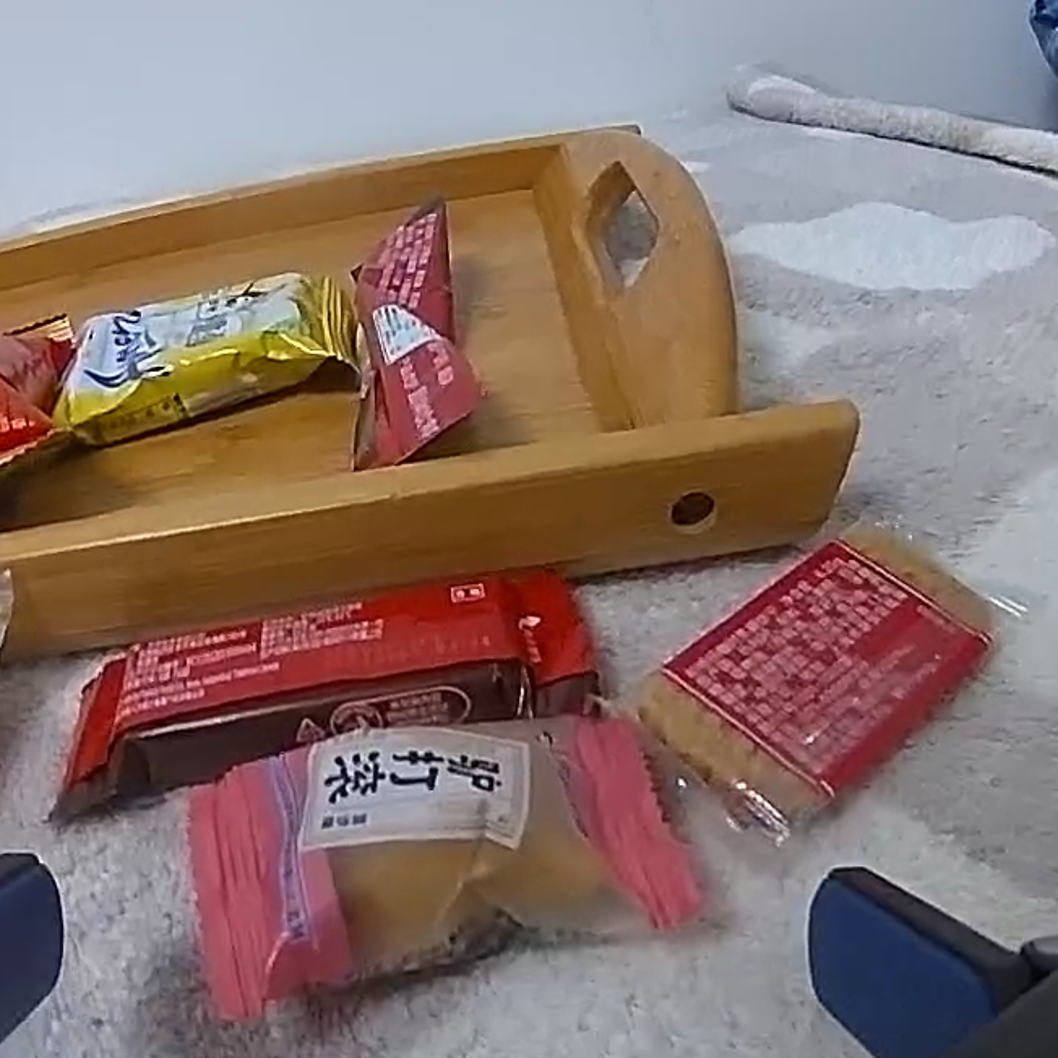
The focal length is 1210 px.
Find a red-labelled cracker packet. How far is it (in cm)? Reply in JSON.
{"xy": [177, 709], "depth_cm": 19.6}
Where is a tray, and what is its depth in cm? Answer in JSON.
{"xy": [601, 453], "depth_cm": 21.0}
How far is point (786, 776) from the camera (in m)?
0.174
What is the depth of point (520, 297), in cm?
33.0
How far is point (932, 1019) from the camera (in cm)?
10.0
